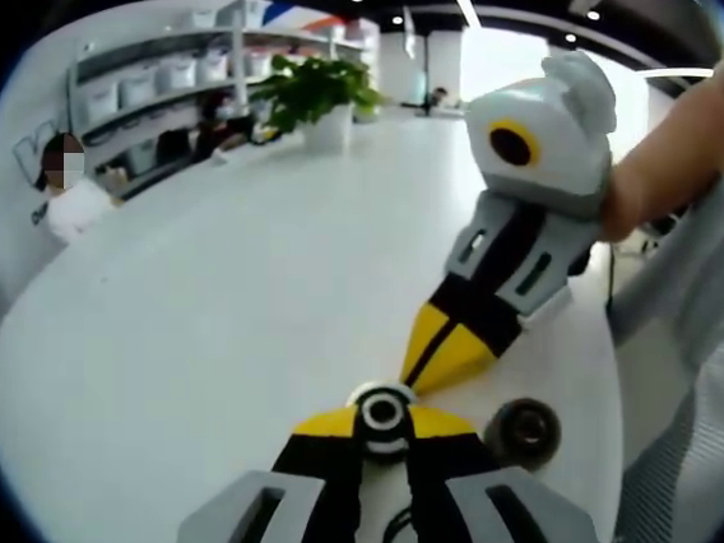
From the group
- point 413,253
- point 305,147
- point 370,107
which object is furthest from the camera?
point 305,147

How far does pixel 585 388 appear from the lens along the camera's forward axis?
0.407ft

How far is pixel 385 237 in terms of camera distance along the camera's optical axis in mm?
289

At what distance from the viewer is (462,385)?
0.145m

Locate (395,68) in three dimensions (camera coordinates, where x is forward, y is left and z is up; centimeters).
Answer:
(406.8, -57.6, 389.1)

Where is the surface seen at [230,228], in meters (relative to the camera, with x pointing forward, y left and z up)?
(0.343, 0.184, 0.061)

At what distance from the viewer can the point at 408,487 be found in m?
0.100

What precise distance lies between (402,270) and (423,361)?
116mm

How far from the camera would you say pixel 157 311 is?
0.703ft

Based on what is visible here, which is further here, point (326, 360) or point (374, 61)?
point (374, 61)

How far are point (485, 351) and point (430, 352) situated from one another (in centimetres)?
3.1

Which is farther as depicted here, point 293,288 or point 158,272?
point 158,272

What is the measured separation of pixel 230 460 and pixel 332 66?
775mm

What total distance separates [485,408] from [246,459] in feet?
0.458

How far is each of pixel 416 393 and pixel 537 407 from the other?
0.220 feet

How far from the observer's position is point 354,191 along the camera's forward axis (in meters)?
0.412

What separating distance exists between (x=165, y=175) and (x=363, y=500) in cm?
226.4

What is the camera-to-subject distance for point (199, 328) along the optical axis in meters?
0.196

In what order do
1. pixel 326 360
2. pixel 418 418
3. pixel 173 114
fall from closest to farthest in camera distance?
pixel 418 418
pixel 326 360
pixel 173 114

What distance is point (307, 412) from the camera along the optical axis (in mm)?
139

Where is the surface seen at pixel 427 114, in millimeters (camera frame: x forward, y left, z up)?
(1764, -479, 1202)

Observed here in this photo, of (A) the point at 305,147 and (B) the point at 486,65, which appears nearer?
(A) the point at 305,147

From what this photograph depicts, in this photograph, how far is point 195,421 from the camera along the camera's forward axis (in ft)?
0.424
